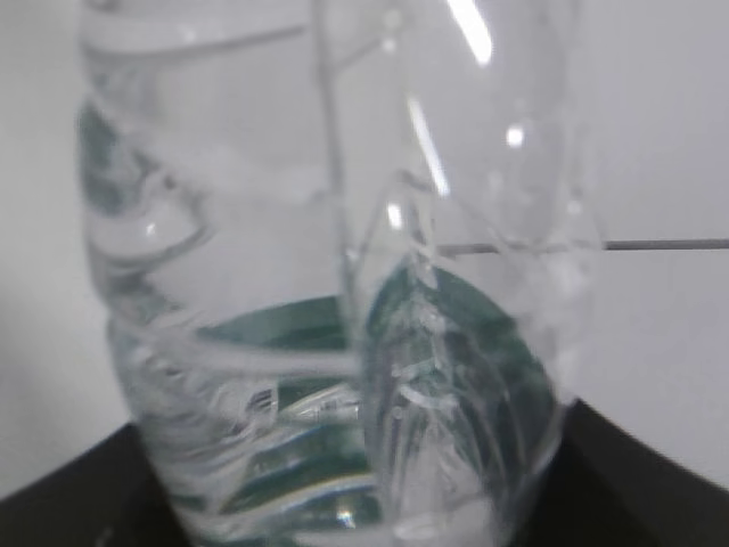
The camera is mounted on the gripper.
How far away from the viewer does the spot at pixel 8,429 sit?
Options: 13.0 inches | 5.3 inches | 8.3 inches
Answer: 8.3 inches
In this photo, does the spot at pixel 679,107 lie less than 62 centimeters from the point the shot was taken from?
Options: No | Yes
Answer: Yes
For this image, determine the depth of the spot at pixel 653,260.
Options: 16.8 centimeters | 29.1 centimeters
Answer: 29.1 centimeters
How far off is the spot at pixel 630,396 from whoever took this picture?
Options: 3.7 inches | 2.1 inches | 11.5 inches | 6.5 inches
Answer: 11.5 inches
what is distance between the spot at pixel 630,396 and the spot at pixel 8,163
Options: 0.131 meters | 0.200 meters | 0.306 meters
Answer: 0.306 meters
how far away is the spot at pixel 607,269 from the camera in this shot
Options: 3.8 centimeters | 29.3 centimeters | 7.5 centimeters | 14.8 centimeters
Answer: 29.3 centimeters
